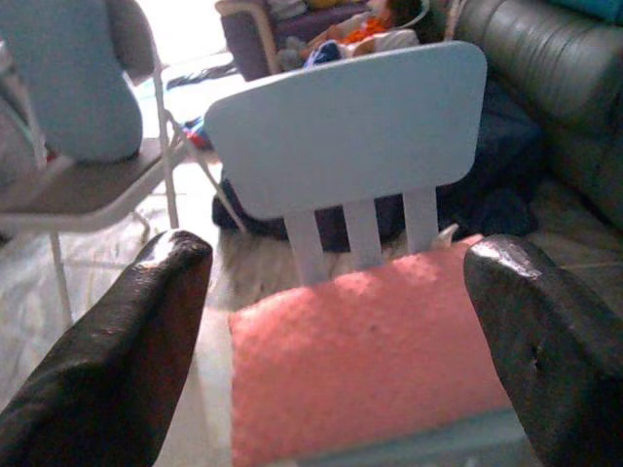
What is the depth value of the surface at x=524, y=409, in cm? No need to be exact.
Around 8 centimeters

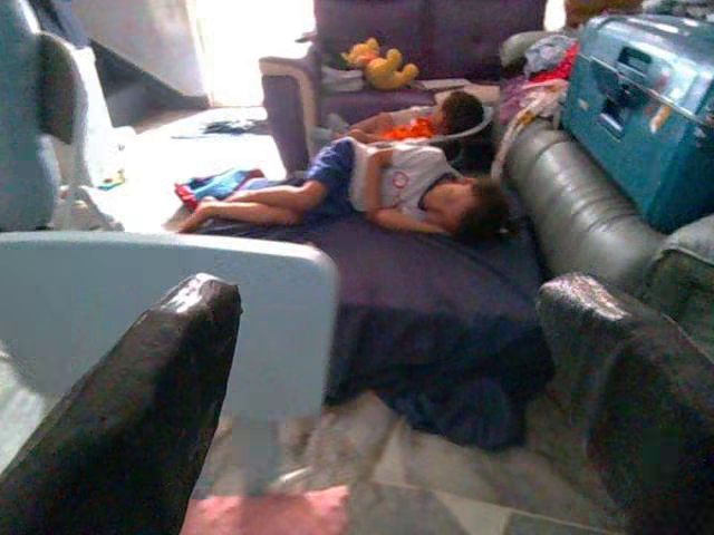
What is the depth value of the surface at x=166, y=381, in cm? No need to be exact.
Around 6 centimeters

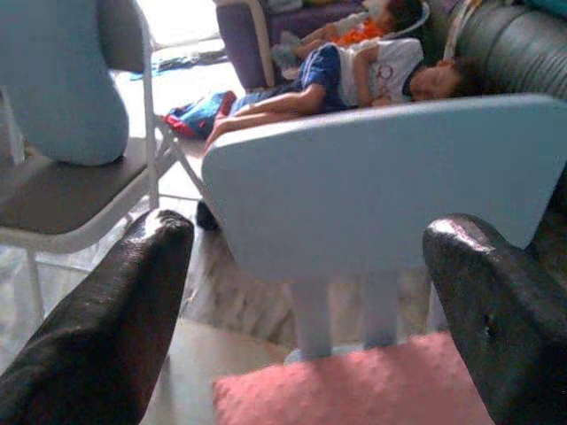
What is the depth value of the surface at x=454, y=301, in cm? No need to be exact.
Around 9 centimeters

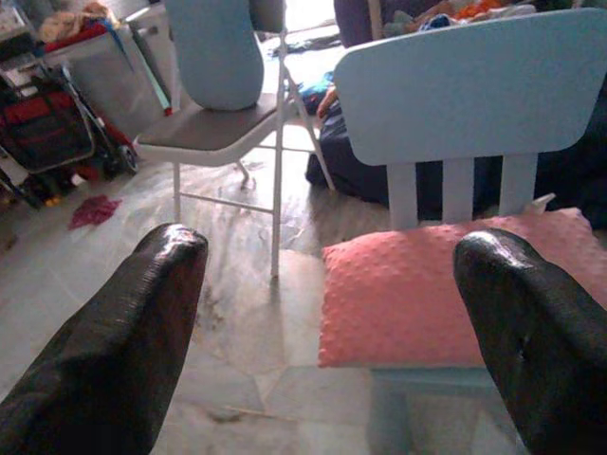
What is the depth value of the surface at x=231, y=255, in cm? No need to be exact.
Around 119 centimeters

